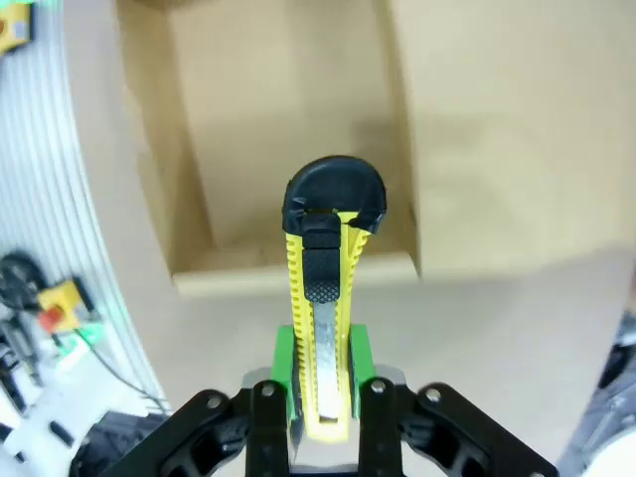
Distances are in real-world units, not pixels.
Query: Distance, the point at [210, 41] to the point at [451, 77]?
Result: 8.0 inches.
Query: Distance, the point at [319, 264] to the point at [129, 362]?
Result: 25.1 inches.
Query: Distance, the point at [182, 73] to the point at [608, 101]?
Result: 13.5 inches.
